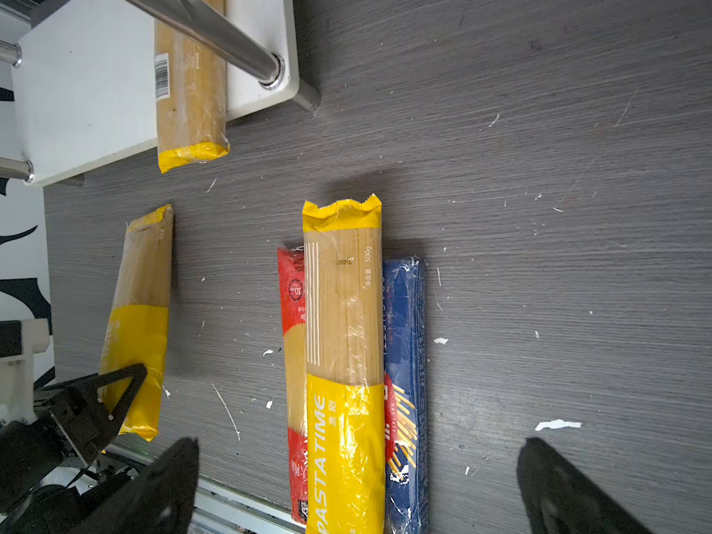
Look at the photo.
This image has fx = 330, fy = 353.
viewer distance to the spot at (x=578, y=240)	26 cm.
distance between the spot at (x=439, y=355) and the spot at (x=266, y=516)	32 cm.
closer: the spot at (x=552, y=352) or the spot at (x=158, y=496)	The spot at (x=158, y=496).
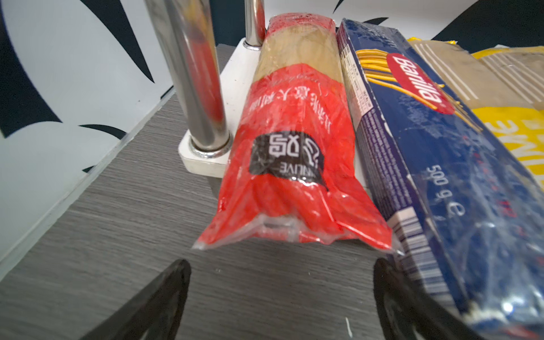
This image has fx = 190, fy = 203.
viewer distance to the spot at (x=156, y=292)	7 cm.
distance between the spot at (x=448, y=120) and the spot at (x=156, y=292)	16 cm.
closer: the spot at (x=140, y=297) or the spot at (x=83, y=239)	The spot at (x=140, y=297).
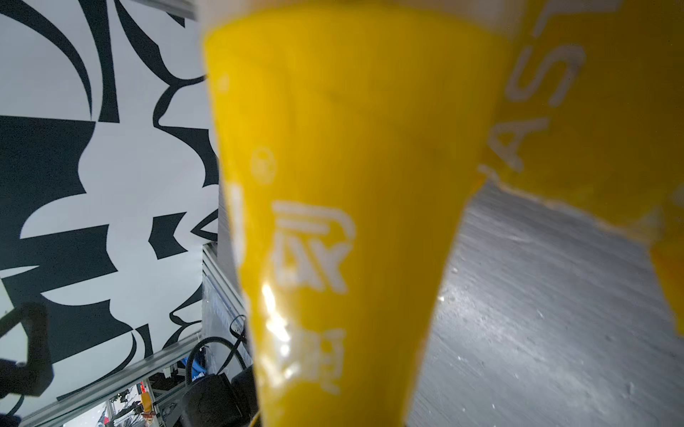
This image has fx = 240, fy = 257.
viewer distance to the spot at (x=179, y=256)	53 cm.
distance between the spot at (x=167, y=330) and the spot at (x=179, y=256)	21 cm.
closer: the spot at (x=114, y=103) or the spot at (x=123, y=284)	The spot at (x=114, y=103).
